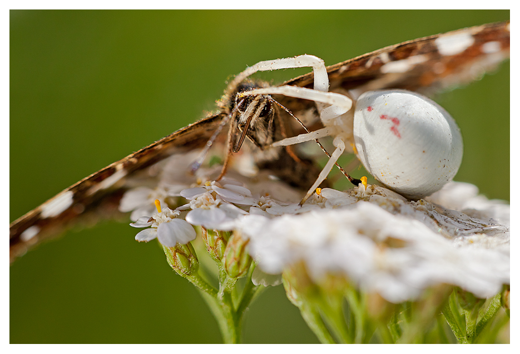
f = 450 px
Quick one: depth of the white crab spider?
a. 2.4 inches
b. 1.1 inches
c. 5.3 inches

b.

